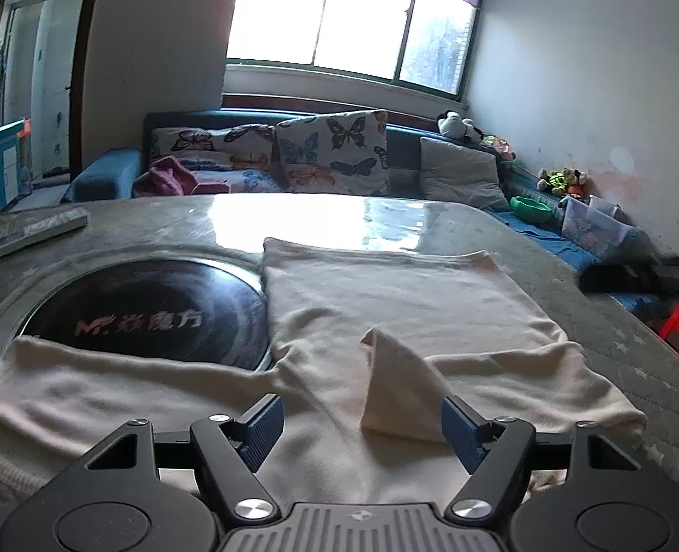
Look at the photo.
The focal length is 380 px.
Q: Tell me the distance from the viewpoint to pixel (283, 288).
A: 32.8 centimeters
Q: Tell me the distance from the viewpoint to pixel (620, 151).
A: 168.6 centimeters
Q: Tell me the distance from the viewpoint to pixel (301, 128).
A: 179.2 centimeters
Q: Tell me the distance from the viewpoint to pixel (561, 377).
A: 25.4 centimeters
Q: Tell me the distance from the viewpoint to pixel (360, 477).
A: 16.4 centimeters
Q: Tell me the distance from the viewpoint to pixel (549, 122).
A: 217.7 centimeters
